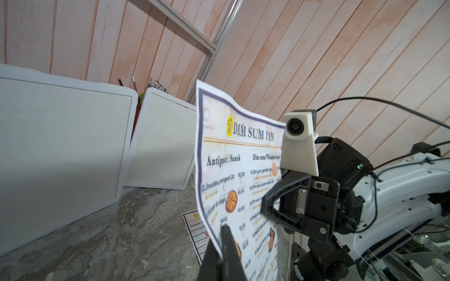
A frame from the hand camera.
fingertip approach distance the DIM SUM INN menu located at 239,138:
35 mm.
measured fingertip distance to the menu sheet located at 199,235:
309 mm.
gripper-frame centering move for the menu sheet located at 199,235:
50 mm left, 252 mm down.
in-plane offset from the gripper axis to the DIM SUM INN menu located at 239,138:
13 mm right, 43 mm up.
